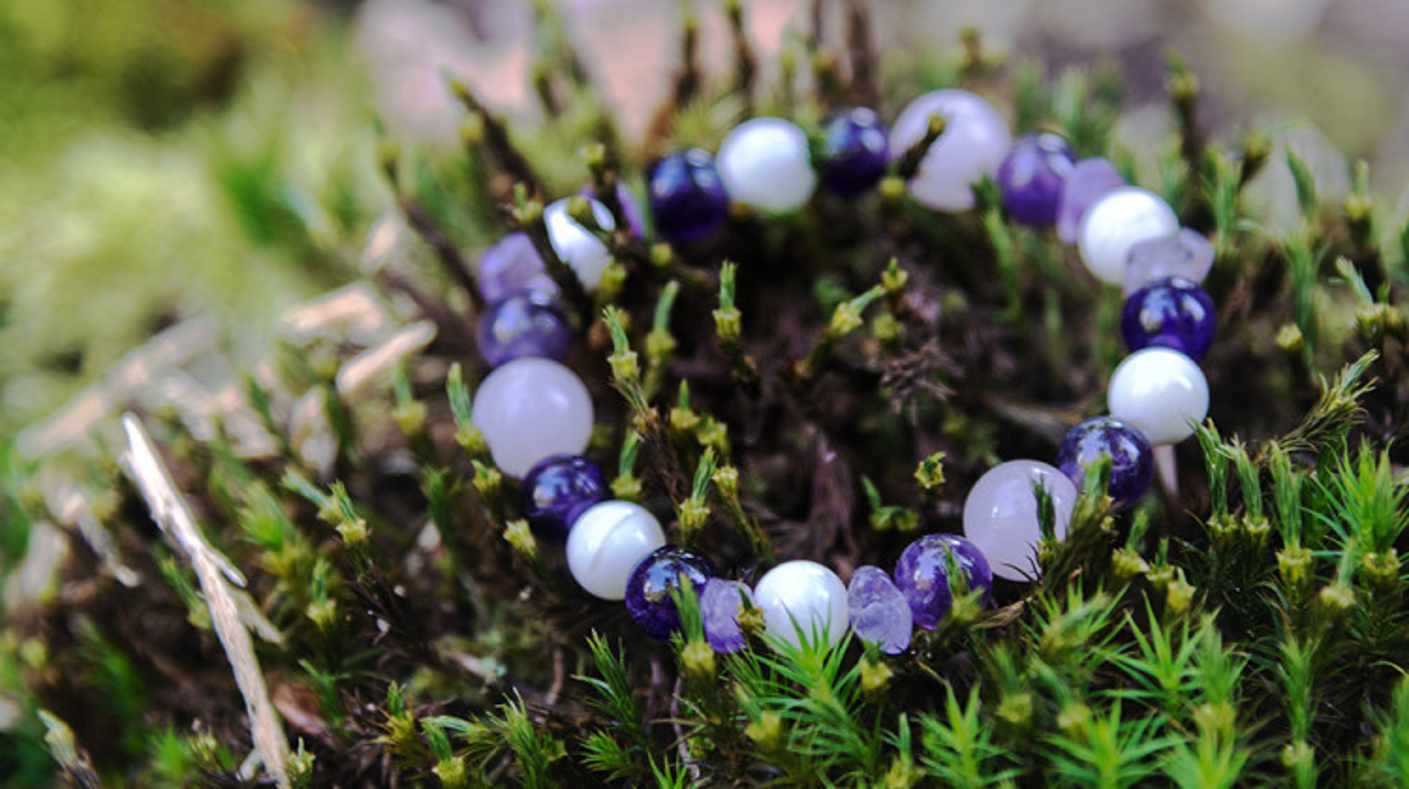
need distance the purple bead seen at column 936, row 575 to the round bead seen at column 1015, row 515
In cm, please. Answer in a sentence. The purple bead seen at column 936, row 575 and the round bead seen at column 1015, row 515 are 0.9 centimetres apart.
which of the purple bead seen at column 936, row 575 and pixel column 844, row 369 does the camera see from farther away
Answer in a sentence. In this photo, of the purple bead seen at column 936, row 575 and pixel column 844, row 369, the more distant one is pixel column 844, row 369.
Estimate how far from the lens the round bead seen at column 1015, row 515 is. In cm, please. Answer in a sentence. The distance from the camera to the round bead seen at column 1015, row 515 is 11.5 centimetres.
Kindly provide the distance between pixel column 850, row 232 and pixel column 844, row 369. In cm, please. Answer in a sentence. The segment joining pixel column 850, row 232 and pixel column 844, row 369 has a length of 2.1 centimetres.
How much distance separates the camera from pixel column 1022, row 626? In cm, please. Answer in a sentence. The estimated depth of pixel column 1022, row 626 from the camera is 10.7 centimetres.
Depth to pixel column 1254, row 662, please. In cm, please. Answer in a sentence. From the viewpoint of this photo, pixel column 1254, row 662 is 11.0 centimetres away.
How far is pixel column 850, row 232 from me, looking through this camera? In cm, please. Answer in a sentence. Along the camera's viewing axis, pixel column 850, row 232 is 14.8 centimetres out.
